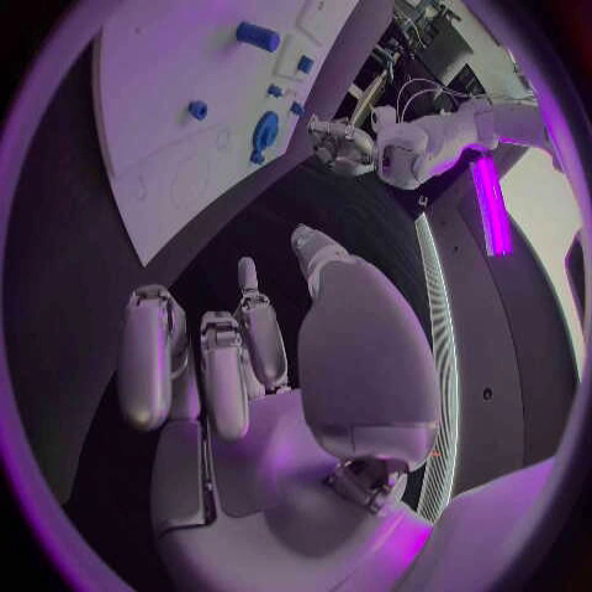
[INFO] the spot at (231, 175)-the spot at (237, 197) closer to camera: The spot at (231, 175).
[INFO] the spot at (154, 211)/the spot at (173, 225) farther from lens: The spot at (173, 225).
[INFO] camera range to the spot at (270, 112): 8 inches.
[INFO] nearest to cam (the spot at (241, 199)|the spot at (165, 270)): The spot at (165, 270).
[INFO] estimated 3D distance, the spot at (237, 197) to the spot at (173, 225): 7 inches.
